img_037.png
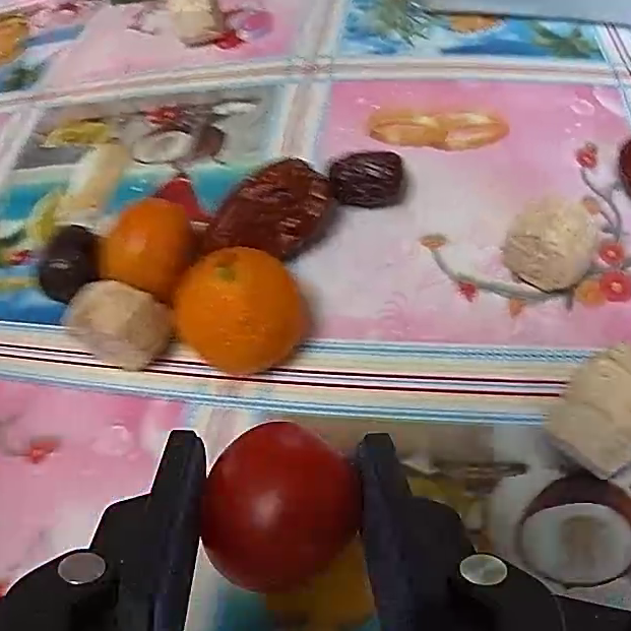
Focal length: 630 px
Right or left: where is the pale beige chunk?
Right.

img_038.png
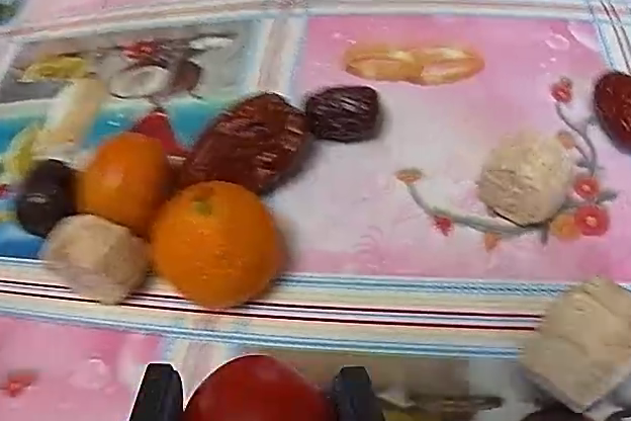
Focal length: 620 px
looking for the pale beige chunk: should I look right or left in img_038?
Right.

